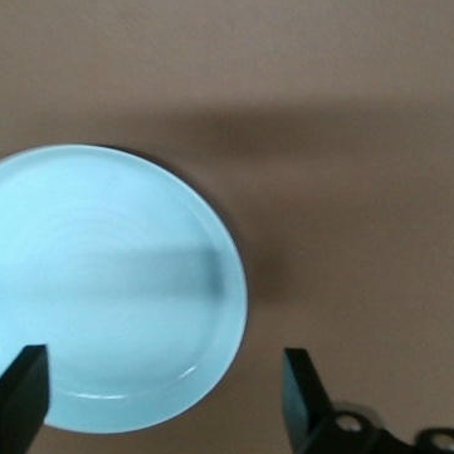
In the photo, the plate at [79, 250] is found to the left of the gripper.
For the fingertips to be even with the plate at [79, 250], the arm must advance 5 inches.
